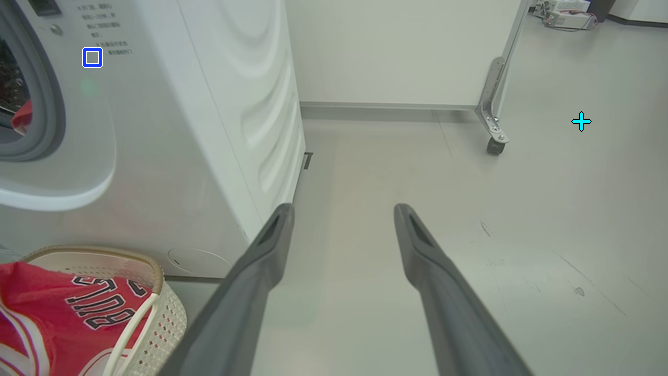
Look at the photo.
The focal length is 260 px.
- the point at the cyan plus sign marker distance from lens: 916 millimetres
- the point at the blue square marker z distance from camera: 211 millimetres
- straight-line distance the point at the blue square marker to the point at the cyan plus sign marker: 1365 millimetres
